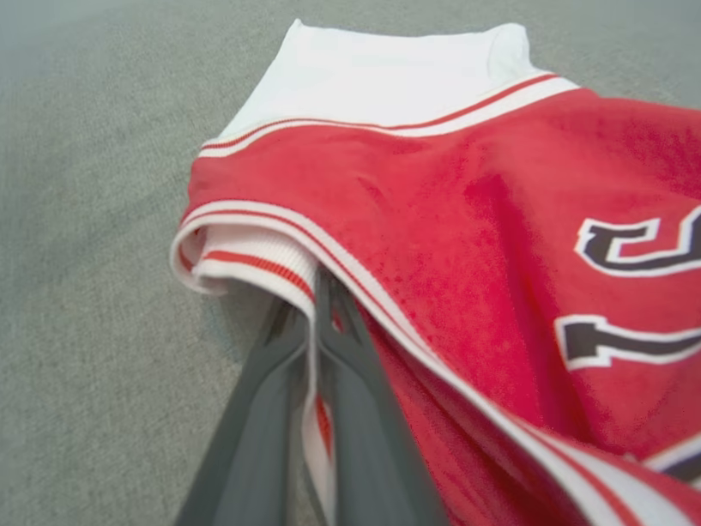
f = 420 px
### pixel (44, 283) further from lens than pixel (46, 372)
Yes

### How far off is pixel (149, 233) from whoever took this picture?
17.7 cm

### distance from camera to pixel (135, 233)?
17.7 cm

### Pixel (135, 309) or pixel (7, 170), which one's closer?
Pixel (135, 309)

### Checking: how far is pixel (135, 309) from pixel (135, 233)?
4.0 cm

